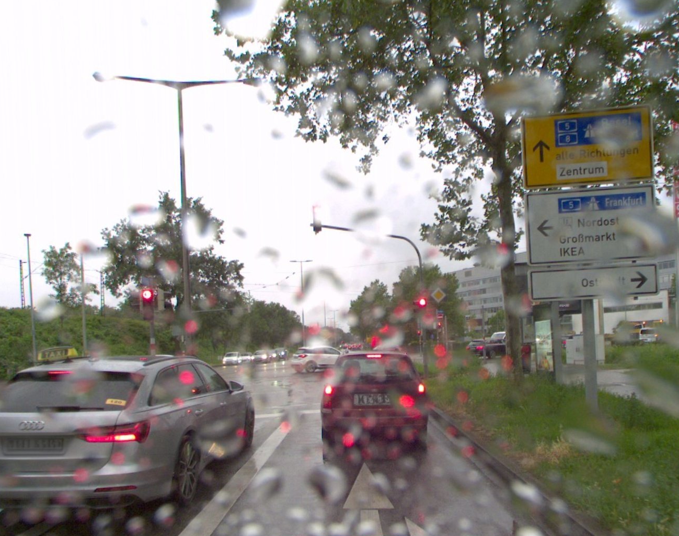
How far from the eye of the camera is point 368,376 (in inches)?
288

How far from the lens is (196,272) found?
2448 inches

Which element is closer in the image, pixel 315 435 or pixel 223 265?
pixel 315 435

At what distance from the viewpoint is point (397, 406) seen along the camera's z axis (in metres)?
7.13

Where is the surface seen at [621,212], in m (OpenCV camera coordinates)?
(4.37, -0.82, 7.97)

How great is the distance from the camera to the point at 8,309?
48577 millimetres

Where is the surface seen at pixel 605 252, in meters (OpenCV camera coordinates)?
(4.14, -0.22, 7.92)

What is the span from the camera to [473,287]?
8.36 metres

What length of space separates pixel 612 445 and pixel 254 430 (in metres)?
5.15

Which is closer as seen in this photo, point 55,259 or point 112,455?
point 112,455

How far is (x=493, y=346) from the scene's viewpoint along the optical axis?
811cm

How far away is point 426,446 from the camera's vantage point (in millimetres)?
7040

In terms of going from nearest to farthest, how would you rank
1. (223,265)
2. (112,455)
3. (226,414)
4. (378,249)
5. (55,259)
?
(112,455) < (226,414) < (378,249) < (55,259) < (223,265)

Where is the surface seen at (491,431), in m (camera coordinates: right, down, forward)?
(2.31, 2.44, 7.35)

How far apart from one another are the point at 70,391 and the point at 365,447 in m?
4.18

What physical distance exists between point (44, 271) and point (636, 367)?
4887 centimetres

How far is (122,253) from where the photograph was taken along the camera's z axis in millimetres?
63265

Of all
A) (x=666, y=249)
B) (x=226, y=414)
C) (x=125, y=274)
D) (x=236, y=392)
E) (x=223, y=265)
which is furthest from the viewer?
(x=223, y=265)

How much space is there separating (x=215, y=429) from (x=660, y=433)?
6.16 metres

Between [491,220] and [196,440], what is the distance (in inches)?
223

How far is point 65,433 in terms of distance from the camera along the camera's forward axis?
13.2 feet

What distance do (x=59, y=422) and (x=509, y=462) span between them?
15.4 ft

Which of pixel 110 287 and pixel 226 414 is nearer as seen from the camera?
pixel 226 414
